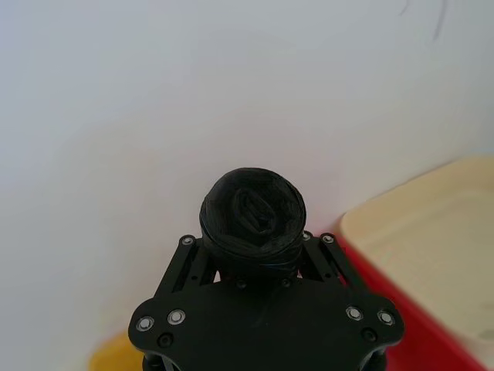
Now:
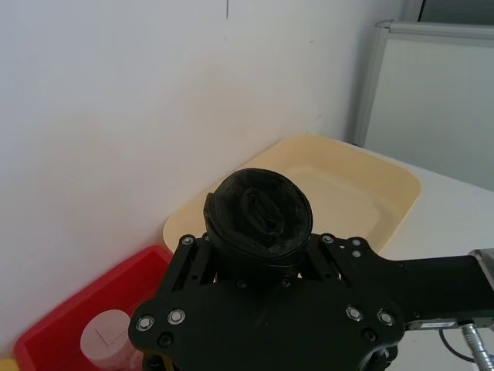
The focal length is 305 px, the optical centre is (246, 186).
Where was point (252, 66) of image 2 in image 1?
[439, 84]
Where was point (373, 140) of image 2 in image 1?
out of view
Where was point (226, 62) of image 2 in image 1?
[419, 81]
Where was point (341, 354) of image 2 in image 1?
on the gripper
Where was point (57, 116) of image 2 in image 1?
[294, 119]
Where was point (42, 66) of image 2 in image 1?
[296, 82]
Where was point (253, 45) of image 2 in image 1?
[445, 64]
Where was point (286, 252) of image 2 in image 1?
on the gripper
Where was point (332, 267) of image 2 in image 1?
on the gripper
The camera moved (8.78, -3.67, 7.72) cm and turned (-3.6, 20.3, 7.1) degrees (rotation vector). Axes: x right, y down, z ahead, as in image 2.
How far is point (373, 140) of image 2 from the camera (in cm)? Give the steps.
In image 1: out of view, so can't triangulate
Depth by eye: about 77.3 cm
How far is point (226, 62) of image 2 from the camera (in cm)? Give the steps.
In image 1: (419, 81)
Lens distortion: small
With the camera's turn undone = (419, 81) rotated by (3.6, -20.3, -7.1) degrees = (285, 60)
Parallax in x = 285 - 226 = 59 px
Pixels from centre = 285 - 246 = 39 px
Depth = (focal length * move right - pixels from centre * move ahead) / parallax = (305 * 8.78 - 39 * 7.72) / 59 = (2677.9 - 301.08) / 59 = 2376.82 / 59 = 40.3 cm
